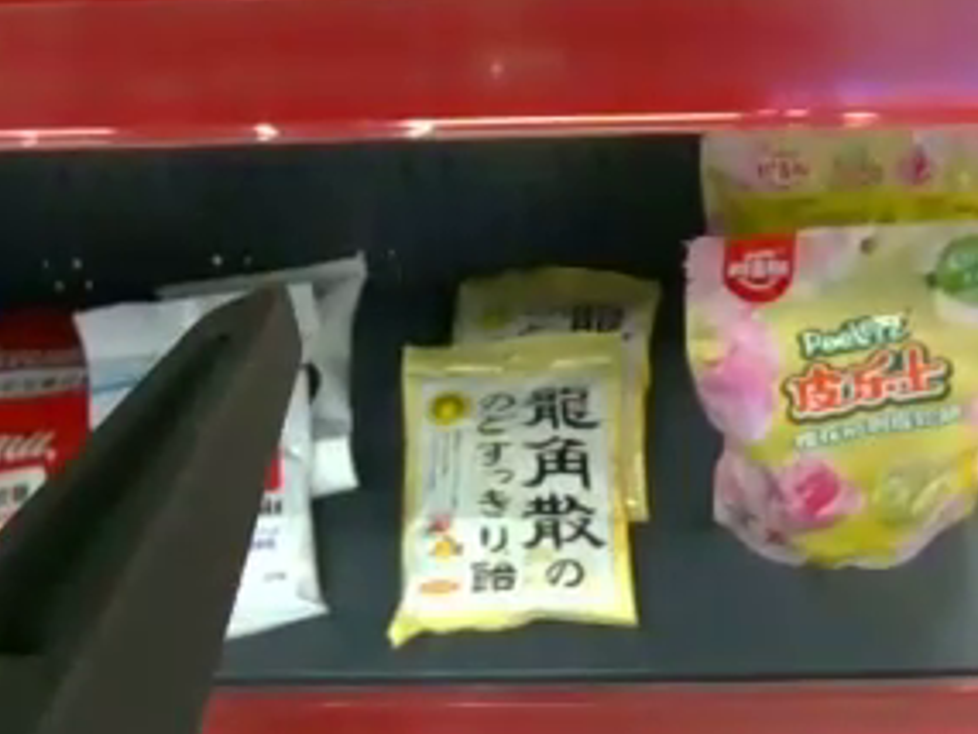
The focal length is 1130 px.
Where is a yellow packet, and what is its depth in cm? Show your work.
Location: (516, 413)
Endpoints: (405, 492), (614, 481)
Size in the image = √((614 - 405)² + (492 - 481)²) = 209 px
Physical size ≈ 11.8 cm
Depth = focal length × physical size / size in the image = 1130 × 11.8 / 209 = 63.8 cm
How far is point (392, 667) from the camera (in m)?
0.595
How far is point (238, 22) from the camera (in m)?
0.272
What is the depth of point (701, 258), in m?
0.528
